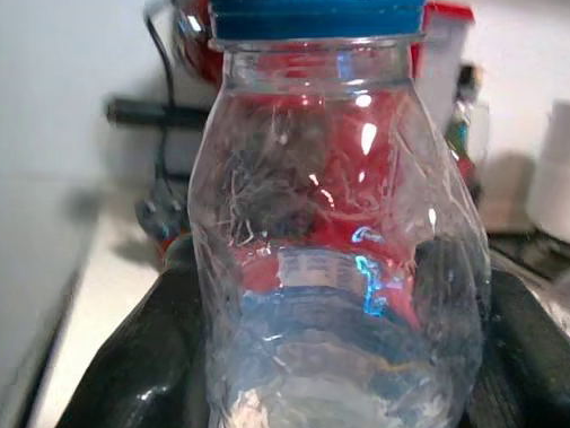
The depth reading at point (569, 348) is 6 cm.
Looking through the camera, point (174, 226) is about 42 cm away.
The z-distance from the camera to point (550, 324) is 7 cm.
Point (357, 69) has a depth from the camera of 7 cm.
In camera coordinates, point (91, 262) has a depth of 44 cm.
